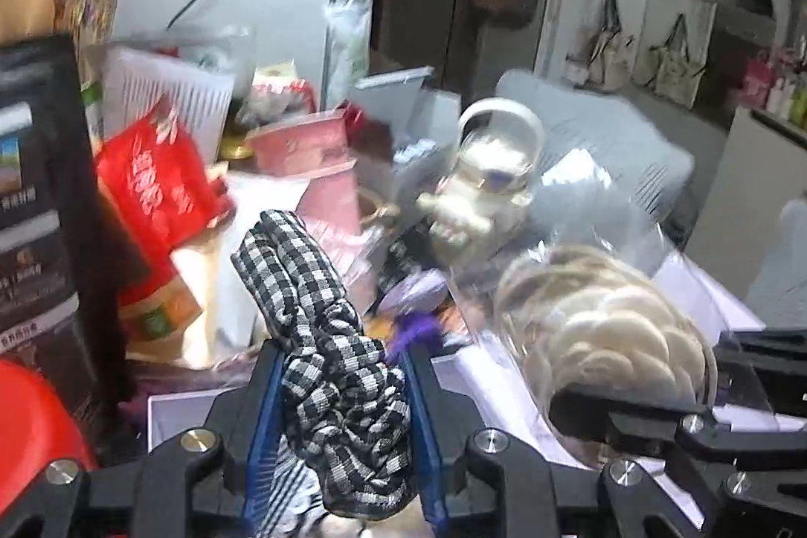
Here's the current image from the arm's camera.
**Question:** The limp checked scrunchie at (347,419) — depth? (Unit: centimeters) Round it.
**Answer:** 10cm

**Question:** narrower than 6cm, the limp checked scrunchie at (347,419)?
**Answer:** yes

